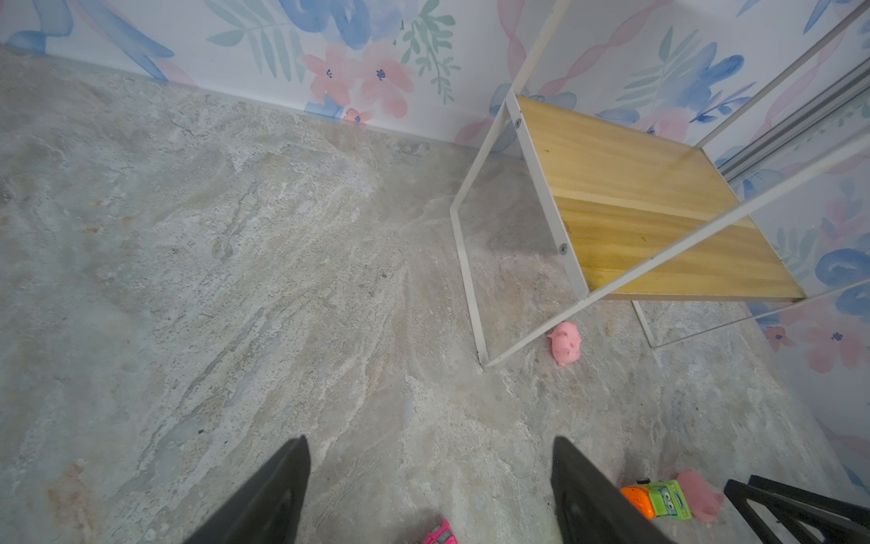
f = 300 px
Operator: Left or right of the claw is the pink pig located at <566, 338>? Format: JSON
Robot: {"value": "right"}
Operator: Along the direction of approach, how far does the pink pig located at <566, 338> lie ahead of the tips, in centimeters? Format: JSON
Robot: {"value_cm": 22.6}
